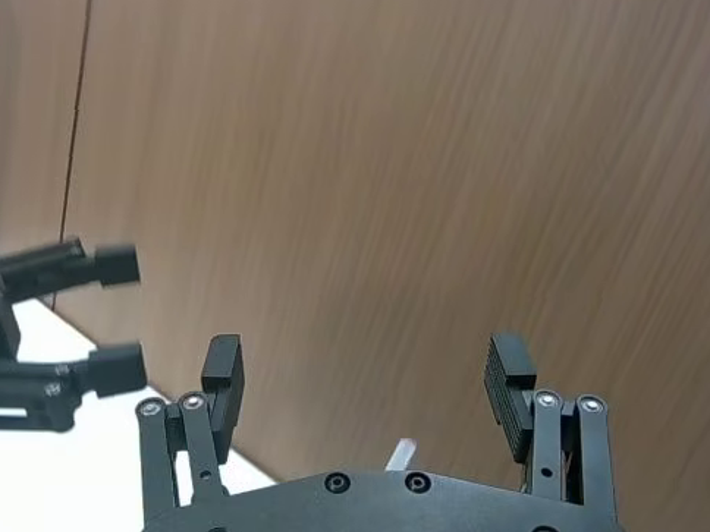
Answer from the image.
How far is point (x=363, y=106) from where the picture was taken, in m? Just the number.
0.438

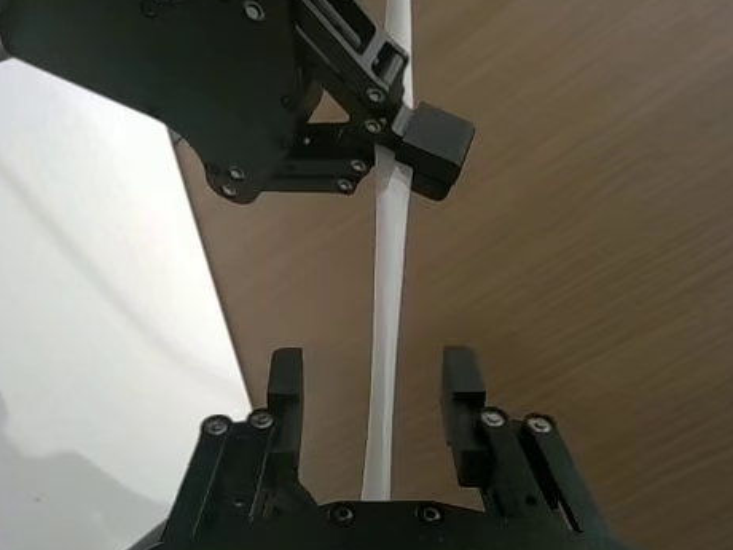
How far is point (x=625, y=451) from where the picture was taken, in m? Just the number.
0.404

